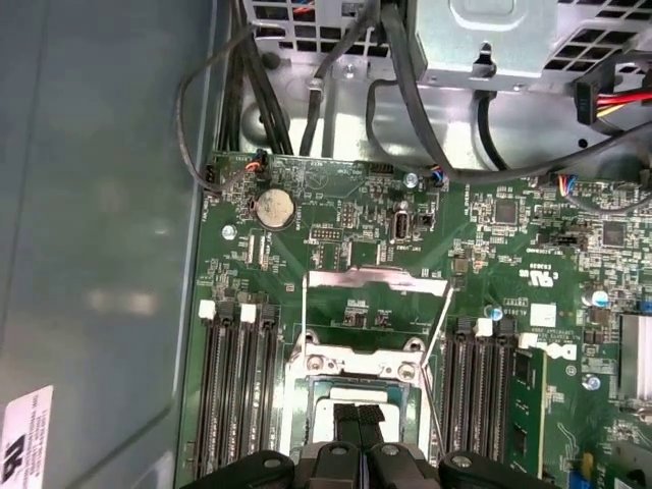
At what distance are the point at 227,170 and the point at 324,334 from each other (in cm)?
10.2

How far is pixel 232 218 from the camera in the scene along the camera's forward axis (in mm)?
217

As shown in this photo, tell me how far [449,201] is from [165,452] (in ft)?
0.64

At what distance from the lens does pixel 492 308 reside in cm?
21.1

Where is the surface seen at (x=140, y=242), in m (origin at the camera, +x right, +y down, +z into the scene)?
(-0.072, -0.003, 0.156)

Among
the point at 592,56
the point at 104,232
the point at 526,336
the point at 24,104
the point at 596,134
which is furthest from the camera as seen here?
the point at 596,134

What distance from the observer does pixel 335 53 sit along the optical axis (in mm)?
219

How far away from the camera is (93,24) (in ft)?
0.37

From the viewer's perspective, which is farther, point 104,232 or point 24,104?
point 104,232

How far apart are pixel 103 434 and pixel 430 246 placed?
0.547 ft

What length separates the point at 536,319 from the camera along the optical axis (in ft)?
0.69

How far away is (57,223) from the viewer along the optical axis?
0.346ft

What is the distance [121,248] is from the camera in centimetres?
14.2

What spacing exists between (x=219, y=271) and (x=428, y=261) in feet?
0.36

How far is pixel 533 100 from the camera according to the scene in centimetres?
23.3

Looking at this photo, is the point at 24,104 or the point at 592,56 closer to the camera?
the point at 24,104

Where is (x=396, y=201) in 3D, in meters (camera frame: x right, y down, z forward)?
(0.038, -0.026, 0.216)

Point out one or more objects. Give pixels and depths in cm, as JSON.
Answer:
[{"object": "coin battery", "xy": [273, 209], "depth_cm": 21.0}, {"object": "cpu cover", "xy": [362, 365], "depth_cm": 20.3}]
